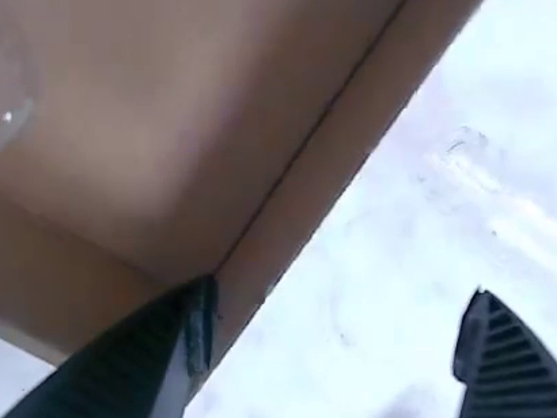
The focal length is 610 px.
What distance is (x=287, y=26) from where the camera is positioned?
16.1 centimetres

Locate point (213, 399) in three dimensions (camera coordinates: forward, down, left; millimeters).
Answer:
(196, 61, 21)

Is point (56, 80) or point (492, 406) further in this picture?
point (56, 80)

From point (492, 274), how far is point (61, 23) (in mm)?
143

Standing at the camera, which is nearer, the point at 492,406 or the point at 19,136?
the point at 492,406

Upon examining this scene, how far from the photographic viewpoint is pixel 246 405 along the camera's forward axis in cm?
19.7

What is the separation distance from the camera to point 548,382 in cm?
10.0

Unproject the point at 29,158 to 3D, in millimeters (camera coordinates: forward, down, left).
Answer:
(168, -14, 70)

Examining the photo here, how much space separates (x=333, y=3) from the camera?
16.0cm

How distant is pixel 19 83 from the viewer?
162 mm

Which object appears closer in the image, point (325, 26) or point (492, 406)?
point (492, 406)

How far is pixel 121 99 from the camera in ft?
0.540

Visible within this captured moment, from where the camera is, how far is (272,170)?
17.2cm

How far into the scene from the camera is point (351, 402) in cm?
19.9

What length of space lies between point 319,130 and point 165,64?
45 millimetres

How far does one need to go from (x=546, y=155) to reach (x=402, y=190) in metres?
0.042

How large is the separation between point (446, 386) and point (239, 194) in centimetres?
9.2

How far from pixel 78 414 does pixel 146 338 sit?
21 mm

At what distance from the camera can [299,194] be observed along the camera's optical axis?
0.496 feet

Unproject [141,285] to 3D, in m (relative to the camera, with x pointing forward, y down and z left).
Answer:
(0.171, 0.022, 0.038)

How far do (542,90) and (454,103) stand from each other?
25 mm
